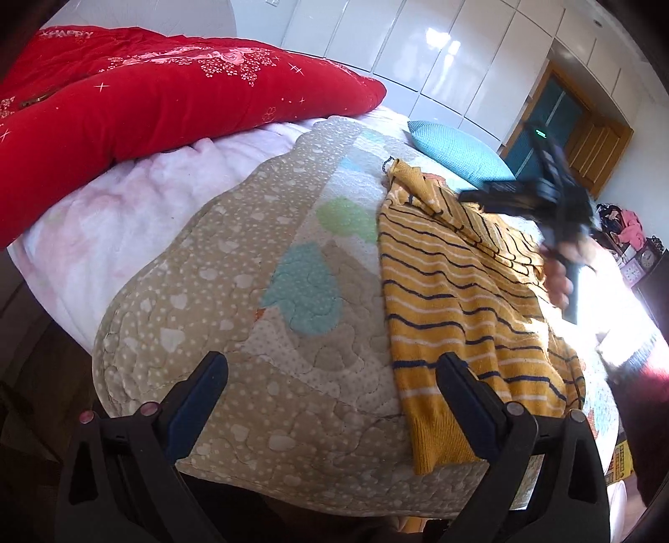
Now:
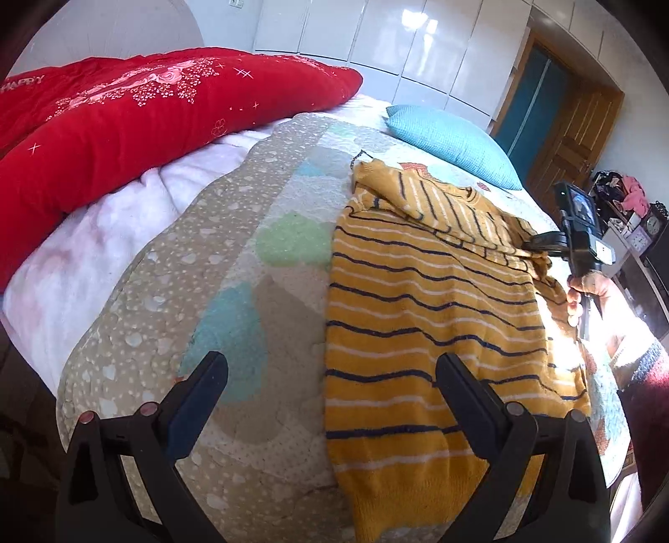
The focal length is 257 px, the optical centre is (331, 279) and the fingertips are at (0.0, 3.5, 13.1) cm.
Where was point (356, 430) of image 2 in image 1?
[419, 360]
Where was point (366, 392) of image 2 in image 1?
[421, 335]
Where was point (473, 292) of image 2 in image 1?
[488, 279]
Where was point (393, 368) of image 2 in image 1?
[438, 320]
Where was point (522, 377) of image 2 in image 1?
[530, 347]
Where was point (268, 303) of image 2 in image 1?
[334, 261]
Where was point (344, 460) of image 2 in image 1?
[410, 386]
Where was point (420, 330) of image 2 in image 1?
[454, 296]
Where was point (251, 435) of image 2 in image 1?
[329, 363]
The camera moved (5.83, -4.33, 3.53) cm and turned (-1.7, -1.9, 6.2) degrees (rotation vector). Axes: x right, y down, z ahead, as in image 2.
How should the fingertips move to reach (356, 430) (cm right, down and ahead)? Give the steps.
Same point in image 1: (419, 360)
Lens distortion: too large to triangulate
Depth: about 13.3 cm
Right of the camera: about 1.5 cm
Down from the camera: about 9.0 cm
From the fingertips = (right, down, depth) - fingertips = (1.5, 9.0, 13.3) - (0.0, 3.5, 13.1) = (1.5, 5.5, 0.2) cm
Between the fingers? no
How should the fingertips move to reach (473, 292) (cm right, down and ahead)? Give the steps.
Same point in image 1: (488, 279)
Lens distortion: too large to triangulate
Depth: about 23.8 cm
Right of the camera: about 14.8 cm
Down from the camera: about 1.4 cm
From the fingertips = (right, down, depth) - fingertips = (14.8, 1.4, 23.8) - (0.0, 3.5, 13.1) = (14.8, -2.1, 10.7) cm
Between the fingers? no
